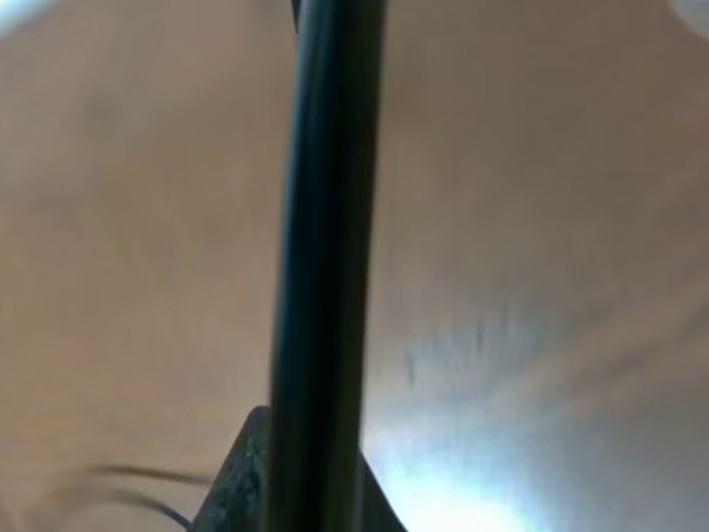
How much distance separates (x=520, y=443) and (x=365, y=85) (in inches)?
7.50

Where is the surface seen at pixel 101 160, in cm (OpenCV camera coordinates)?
(-15.2, -6.4, 34.8)

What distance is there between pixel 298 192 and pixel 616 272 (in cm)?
15.7

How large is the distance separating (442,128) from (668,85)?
95 millimetres

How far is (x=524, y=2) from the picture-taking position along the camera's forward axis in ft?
0.92

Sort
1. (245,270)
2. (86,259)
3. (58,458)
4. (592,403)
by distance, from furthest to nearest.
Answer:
(58,458) > (86,259) > (245,270) > (592,403)

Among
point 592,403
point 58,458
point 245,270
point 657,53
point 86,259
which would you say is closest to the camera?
point 657,53

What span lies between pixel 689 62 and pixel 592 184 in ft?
0.20

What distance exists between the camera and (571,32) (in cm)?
27.8

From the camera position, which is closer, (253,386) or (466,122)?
(466,122)

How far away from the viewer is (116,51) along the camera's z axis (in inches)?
13.25

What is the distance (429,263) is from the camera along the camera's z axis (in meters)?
0.31

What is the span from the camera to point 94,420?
1.223ft

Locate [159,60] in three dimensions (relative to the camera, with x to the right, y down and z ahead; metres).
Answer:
(-0.110, -0.116, 0.330)

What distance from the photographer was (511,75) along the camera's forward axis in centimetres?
28.6

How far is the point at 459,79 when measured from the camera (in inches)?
11.50

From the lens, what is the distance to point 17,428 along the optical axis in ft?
1.28

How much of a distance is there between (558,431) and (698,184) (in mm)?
126

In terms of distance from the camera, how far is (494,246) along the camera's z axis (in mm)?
298

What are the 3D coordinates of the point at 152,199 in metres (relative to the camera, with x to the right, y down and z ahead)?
(-0.118, -0.039, 0.342)

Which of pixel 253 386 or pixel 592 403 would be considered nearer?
pixel 592 403

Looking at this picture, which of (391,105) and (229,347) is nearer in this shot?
(391,105)

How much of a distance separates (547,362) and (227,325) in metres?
0.17
